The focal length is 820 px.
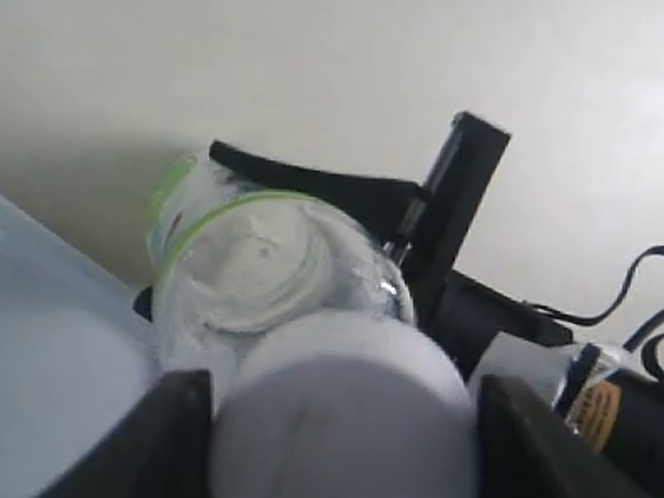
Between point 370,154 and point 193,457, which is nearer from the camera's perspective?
point 193,457

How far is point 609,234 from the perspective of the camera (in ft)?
1.68

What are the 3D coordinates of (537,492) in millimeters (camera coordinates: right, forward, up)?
(22, 91, -26)

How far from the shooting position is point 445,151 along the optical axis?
11.09 inches

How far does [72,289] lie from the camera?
13.89 inches

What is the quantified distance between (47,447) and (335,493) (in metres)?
0.30

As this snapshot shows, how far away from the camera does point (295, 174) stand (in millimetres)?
274

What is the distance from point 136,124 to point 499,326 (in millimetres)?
181

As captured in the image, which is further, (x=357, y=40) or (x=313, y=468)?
(x=357, y=40)

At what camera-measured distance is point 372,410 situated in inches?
4.15

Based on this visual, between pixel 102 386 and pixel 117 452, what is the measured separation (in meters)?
0.29

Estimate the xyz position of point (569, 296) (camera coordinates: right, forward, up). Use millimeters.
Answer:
(145, 504, -29)

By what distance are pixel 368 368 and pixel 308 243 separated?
98 mm

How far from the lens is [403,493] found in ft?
0.28

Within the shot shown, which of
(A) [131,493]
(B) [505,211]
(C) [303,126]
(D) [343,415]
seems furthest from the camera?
(B) [505,211]

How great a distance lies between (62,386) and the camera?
1.180 ft

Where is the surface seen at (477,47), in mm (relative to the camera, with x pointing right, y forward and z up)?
(77, 432, 107)

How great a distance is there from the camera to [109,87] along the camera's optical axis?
34.5cm

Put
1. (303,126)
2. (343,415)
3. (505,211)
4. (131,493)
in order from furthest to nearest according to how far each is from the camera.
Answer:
(505,211) → (303,126) → (343,415) → (131,493)

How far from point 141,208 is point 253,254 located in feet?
0.57

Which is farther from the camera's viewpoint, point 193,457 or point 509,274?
point 509,274

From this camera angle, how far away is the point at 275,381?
0.11 meters

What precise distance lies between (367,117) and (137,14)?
0.12 meters
